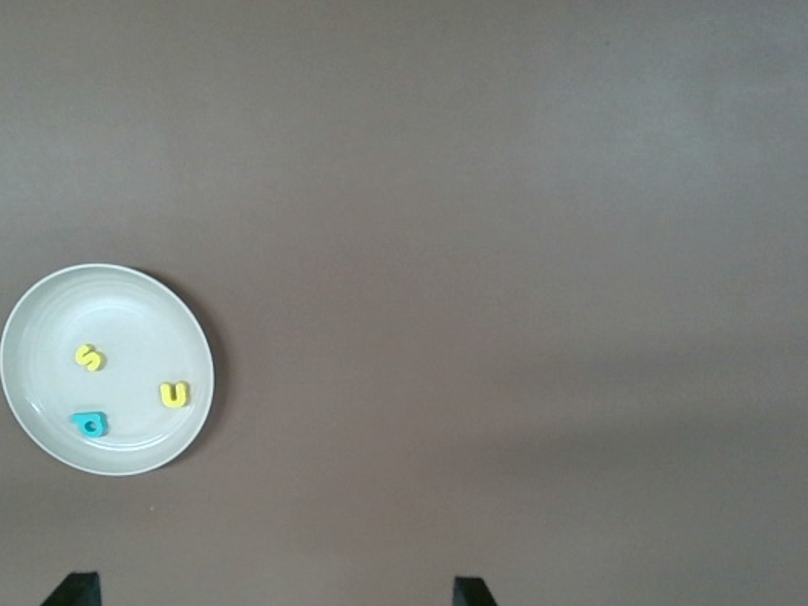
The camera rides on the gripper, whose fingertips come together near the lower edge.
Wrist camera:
[request] How far away along the pointing direction is the plate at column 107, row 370 from the gripper fingertips?
[reply] 15.9in
[request] which direction should the robot hand go, and how much, to face the plate straight on
[reply] left by 7.4in, up by 0.6in
